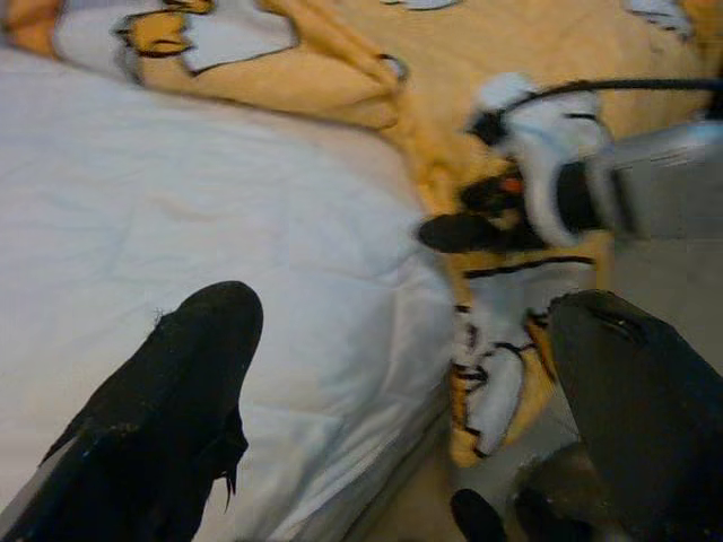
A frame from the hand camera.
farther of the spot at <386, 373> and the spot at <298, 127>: spot at <298, 127>
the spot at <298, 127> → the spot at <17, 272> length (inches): 10.2
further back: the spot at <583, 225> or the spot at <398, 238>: spot at <398, 238>
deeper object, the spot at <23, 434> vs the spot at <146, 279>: spot at <146, 279>
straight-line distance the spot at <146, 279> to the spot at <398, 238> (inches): 7.8
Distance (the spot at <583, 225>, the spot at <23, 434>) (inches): 14.2
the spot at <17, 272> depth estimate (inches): 13.2
